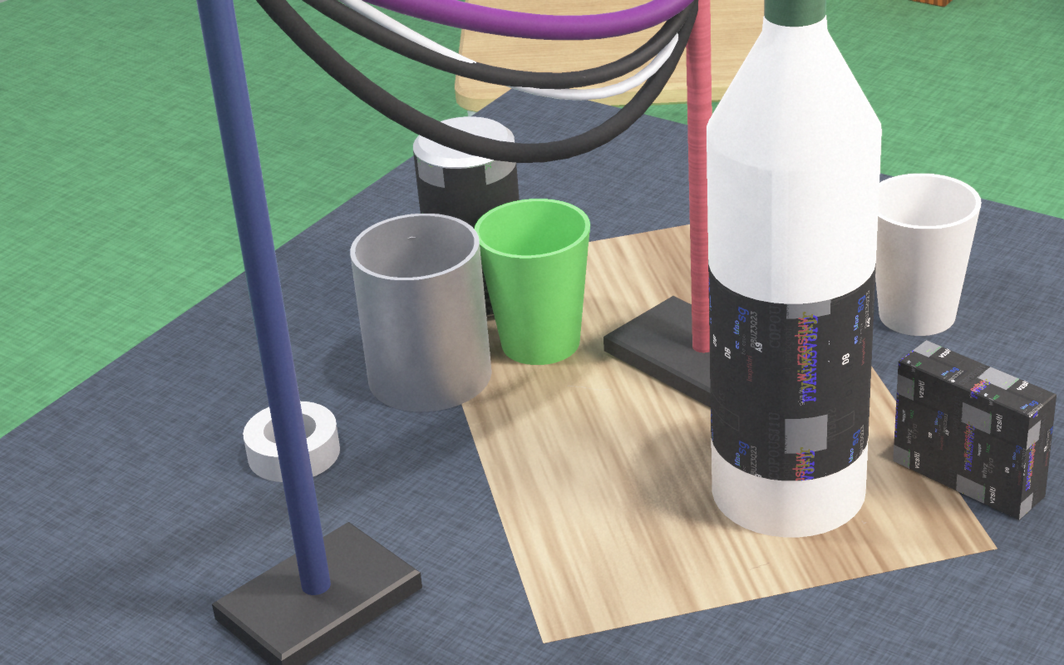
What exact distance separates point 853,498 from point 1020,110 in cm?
232.7

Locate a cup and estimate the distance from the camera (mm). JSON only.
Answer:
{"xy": [923, 253], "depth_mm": 1138}

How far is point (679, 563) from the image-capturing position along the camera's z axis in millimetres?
1012

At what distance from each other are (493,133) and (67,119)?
2.404 m

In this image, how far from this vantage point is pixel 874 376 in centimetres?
114.7

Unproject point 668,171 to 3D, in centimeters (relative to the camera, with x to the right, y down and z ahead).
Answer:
(10.3, -12.1, 138.4)

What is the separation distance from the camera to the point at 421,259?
46.24 inches

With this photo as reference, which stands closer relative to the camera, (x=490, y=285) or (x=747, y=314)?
(x=747, y=314)

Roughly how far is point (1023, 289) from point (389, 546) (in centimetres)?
46.8

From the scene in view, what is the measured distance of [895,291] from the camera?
116.6cm

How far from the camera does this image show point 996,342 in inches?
46.01

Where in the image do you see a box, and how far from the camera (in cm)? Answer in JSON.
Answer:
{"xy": [973, 428], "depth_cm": 101.6}

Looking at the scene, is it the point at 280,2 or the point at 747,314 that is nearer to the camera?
the point at 280,2

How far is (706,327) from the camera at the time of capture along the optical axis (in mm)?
1144

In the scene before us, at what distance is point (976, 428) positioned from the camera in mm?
1015

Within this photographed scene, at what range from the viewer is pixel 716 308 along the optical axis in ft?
3.193

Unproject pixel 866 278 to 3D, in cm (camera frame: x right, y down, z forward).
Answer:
(17.3, -2.8, 95.2)

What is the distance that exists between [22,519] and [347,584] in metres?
0.223

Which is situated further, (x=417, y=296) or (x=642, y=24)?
(x=417, y=296)
